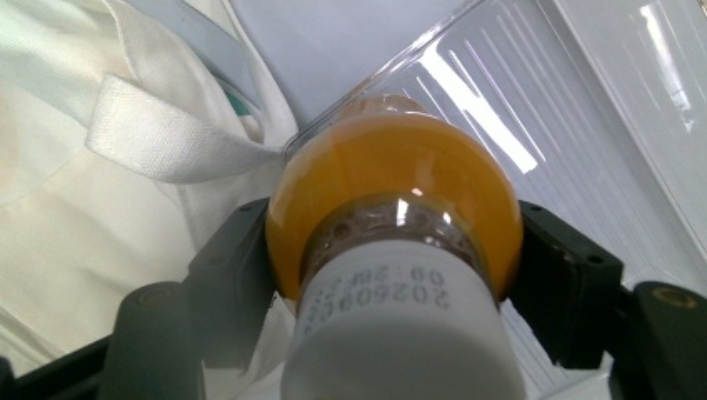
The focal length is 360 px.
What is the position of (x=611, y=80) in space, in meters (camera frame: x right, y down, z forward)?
(0.144, -0.066, 0.200)

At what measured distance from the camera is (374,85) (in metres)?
0.212

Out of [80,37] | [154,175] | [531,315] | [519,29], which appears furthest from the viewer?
[519,29]

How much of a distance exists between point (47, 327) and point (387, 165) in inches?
9.86

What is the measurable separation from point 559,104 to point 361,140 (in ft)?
0.587

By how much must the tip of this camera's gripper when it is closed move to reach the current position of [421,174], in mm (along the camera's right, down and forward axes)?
(5, -12, -37)

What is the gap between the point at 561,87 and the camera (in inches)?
8.01

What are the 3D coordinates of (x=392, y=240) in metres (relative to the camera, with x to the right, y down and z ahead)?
(0.007, 0.007, 0.063)

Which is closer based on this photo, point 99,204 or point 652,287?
point 652,287

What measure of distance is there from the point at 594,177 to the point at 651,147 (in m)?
0.034

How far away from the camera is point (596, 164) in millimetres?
214

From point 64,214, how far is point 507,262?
283mm

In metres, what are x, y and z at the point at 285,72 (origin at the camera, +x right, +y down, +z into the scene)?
(-0.039, -0.075, 0.214)

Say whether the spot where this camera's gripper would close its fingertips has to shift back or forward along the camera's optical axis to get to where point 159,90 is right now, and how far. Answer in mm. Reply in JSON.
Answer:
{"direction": "forward", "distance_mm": 31}

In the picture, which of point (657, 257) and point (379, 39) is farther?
point (657, 257)

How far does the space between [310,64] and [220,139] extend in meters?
0.109

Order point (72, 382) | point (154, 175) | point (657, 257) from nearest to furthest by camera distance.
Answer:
point (72, 382) → point (154, 175) → point (657, 257)

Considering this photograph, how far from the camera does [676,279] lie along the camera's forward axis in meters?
0.231

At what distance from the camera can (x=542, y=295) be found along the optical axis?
82mm

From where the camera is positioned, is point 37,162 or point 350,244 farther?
point 37,162

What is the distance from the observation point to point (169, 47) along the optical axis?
155 millimetres

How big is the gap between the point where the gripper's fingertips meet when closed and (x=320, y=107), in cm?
12.5

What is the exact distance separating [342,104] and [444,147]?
14.7cm

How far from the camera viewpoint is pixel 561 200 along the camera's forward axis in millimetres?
222

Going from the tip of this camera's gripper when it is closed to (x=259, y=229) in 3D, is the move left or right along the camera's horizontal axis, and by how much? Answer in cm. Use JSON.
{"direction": "left", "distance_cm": 3.2}

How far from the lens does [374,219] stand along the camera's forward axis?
0.070 m

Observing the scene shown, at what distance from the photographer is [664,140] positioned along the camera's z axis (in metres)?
0.207
